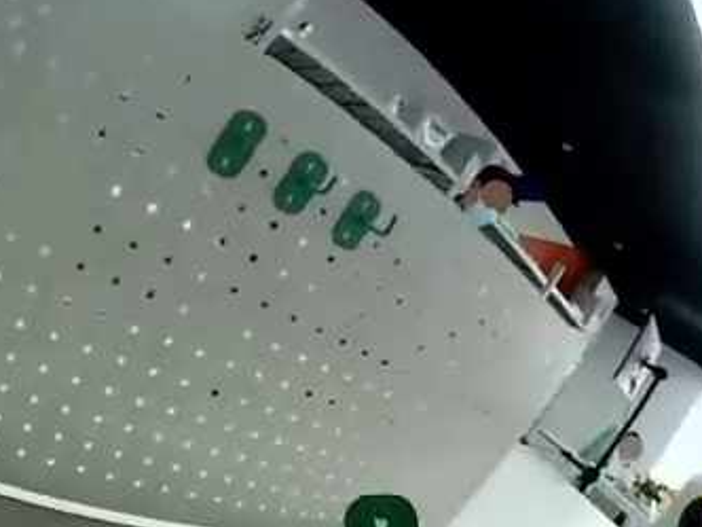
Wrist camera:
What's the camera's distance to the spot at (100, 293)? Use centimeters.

Looks like 25.6cm.

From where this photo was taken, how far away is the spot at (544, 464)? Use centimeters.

Estimated at 169.8cm.

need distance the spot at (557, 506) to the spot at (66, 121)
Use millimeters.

Around 1515mm.

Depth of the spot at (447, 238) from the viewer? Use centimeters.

It's 36.8cm away.

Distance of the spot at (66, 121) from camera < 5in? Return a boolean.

False

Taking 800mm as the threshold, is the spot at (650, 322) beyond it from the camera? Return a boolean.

True

